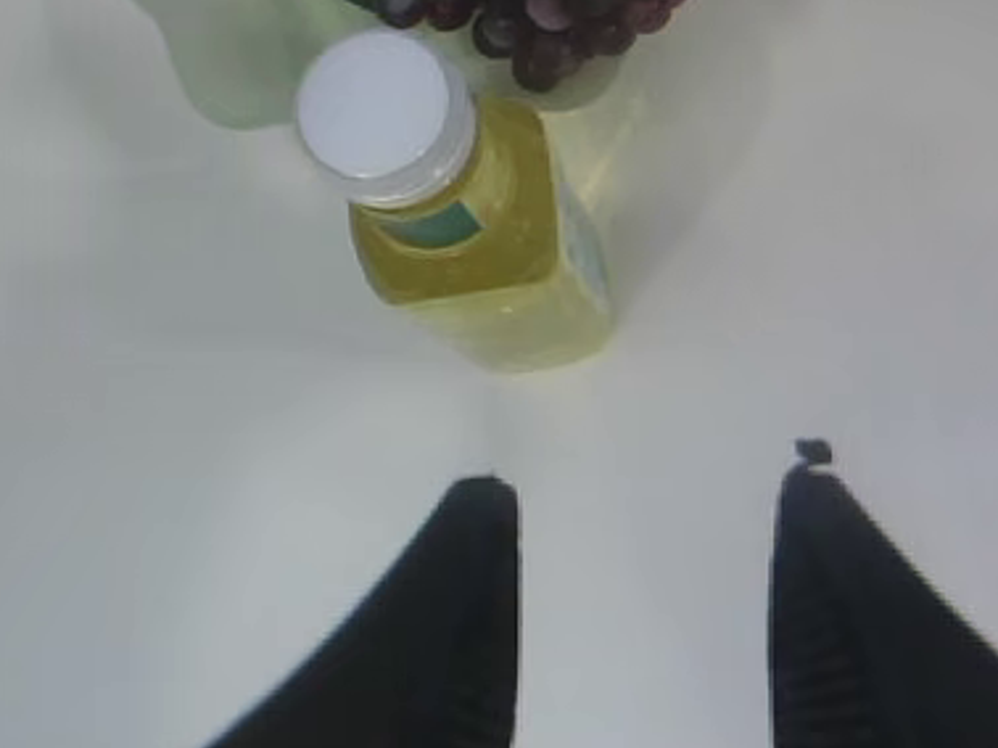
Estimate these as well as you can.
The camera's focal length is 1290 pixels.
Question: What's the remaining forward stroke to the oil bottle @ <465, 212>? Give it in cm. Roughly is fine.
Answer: 22 cm.

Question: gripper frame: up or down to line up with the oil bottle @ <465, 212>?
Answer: Down.

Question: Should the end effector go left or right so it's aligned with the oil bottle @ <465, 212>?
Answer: Left.

